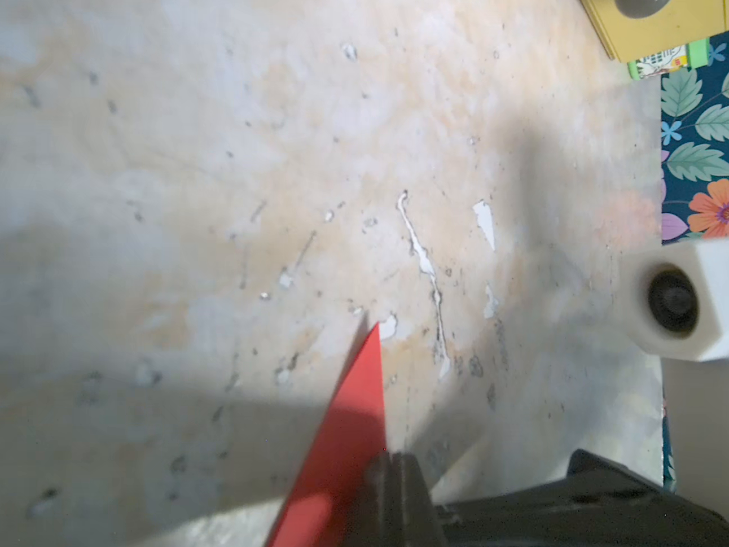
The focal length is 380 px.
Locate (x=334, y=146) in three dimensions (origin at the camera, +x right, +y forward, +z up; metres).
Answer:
(-0.007, 0.092, 0.029)

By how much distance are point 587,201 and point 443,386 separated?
17.8 centimetres

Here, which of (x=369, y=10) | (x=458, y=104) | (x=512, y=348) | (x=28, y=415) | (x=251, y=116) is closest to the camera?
(x=28, y=415)

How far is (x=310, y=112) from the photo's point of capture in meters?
0.087

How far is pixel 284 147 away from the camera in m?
0.083

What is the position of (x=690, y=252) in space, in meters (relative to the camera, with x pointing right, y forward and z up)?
(0.086, 0.091, 0.005)

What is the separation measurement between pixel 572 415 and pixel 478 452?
10.4 cm

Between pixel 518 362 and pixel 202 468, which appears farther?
pixel 518 362

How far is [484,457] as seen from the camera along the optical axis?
14.0cm

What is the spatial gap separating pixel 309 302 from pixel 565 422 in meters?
0.180

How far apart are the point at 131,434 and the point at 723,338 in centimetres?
12.8

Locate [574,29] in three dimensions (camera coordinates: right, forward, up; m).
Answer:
(0.129, 0.213, 0.140)

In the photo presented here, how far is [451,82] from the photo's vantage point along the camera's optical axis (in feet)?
0.410

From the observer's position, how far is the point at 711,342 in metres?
0.087

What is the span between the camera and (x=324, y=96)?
0.090 m

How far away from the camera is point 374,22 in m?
0.101

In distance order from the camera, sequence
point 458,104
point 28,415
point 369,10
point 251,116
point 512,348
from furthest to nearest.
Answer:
point 512,348, point 458,104, point 369,10, point 251,116, point 28,415

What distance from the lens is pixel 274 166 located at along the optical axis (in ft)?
0.267

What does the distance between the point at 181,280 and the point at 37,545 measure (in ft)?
0.128

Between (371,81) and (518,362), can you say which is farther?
(518,362)

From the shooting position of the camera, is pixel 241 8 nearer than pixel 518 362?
Yes

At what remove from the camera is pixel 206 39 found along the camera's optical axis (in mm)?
72

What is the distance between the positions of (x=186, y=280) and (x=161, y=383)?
0.017 m
